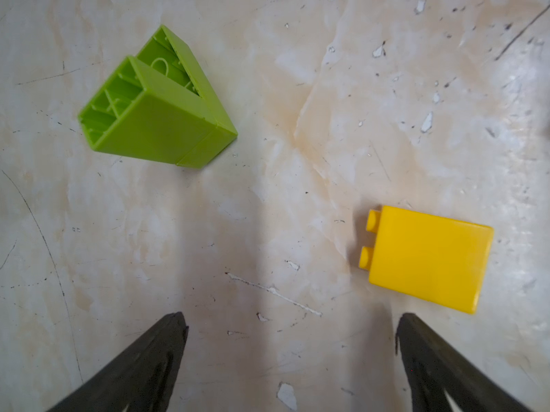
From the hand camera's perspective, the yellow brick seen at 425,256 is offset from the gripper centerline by 28 mm up.
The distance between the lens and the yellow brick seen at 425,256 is 90 mm.
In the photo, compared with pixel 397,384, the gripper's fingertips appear higher.
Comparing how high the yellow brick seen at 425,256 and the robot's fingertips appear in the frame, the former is higher.
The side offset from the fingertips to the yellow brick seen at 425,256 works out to 54 mm to the right.
